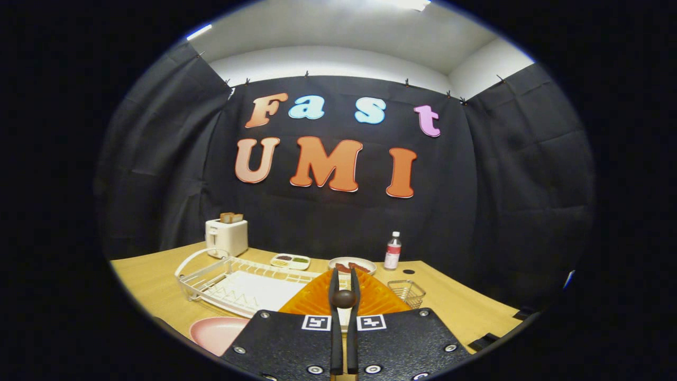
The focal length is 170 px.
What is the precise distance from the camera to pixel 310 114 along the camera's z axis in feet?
2.924

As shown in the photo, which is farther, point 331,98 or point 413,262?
point 331,98

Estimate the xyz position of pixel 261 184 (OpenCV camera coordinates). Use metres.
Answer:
(-0.430, -0.076, 0.848)

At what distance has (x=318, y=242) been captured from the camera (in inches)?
32.30

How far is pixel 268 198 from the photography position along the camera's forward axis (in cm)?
84.1

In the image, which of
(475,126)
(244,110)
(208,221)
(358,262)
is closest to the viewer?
(208,221)

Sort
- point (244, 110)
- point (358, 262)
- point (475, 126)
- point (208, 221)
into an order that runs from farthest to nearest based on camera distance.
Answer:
point (244, 110) → point (475, 126) → point (358, 262) → point (208, 221)

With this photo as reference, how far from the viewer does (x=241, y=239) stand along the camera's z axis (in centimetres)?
61.5

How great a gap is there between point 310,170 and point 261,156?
0.996 feet

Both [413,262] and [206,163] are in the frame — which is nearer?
[413,262]

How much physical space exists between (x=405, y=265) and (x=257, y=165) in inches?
37.51

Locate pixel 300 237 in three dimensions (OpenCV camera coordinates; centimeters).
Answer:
(-20.9, 22.7, 82.3)

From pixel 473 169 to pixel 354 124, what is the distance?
78.1cm

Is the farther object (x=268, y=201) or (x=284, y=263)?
(x=268, y=201)

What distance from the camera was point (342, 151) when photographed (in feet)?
2.828

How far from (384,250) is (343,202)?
1.124ft

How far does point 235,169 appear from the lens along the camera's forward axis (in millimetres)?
856

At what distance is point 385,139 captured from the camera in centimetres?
87.1

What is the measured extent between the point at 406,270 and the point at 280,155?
88.3cm

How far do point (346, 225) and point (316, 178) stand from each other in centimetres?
30.5

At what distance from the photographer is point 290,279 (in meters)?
0.475

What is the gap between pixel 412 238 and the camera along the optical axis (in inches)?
32.22

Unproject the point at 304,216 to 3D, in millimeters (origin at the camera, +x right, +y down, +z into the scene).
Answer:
(-185, 106, 832)
